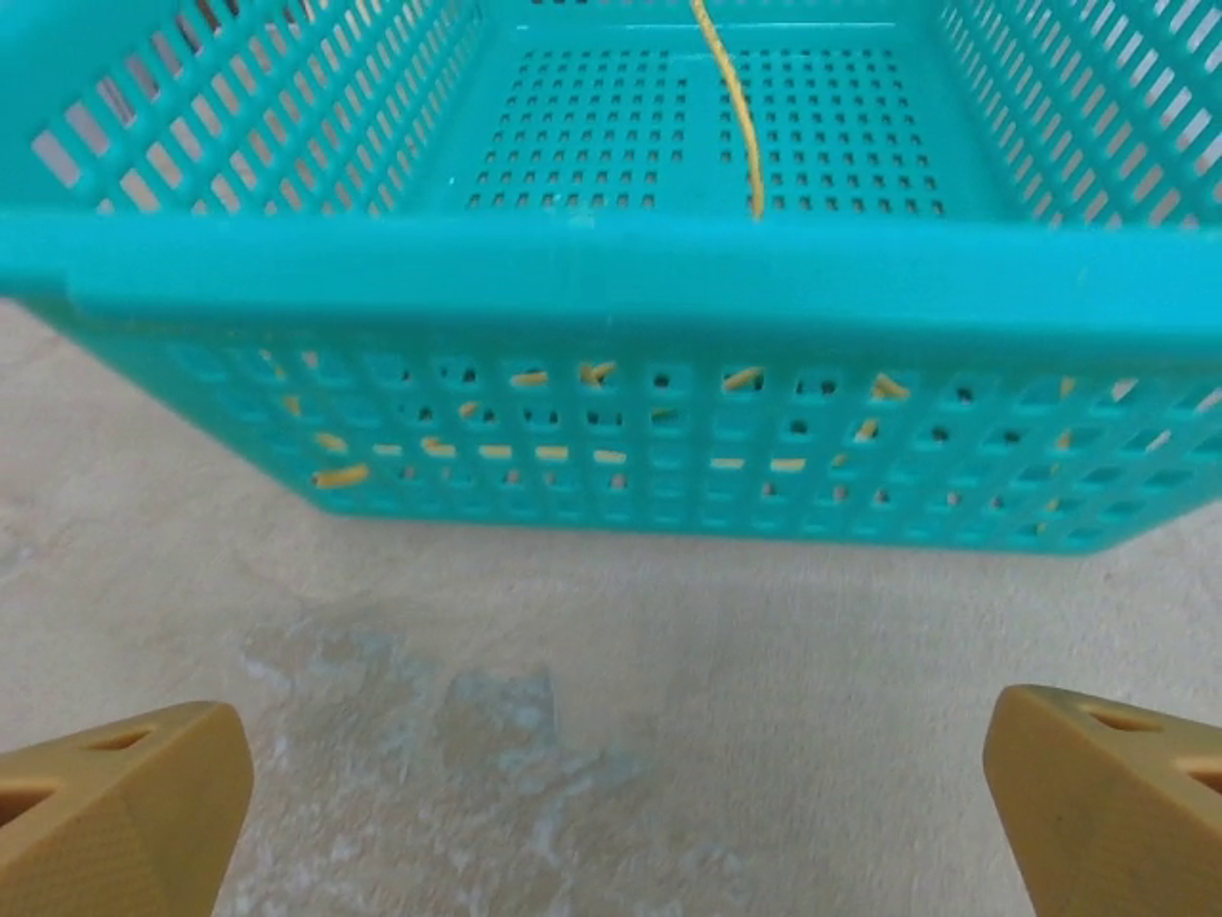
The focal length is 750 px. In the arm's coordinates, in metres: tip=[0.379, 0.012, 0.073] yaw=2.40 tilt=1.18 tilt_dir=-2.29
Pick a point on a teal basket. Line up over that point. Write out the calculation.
Teal basket: at (430, 249)
Where the gripper would land: (621, 845)
Offset right in the picture ≈ -0.017 m
Offset up in the picture ≈ 0.032 m
Picture right, in the arm's axes = (cos(yaw), sin(yaw)) = (cos(2.40), sin(2.40)) = (-0.737, 0.675)
Picture up, in the arm's axes = (-sin(yaw), cos(yaw)) = (-0.675, -0.737)
Move = offset right × picture right + offset up × picture up = -0.017 × (-0.737, 0.675) + 0.032 × (-0.675, -0.737) = (-0.009, -0.035) m
Goal = tip + move = (0.379, 0.012) + (-0.009, -0.035) = (0.370, -0.023) m
Distance to move = √((-0.009)² + (-0.035)²) = 0.036 m
Lined up before moving (within 0.02 m)? 0.036 ≥ 0.02, so no
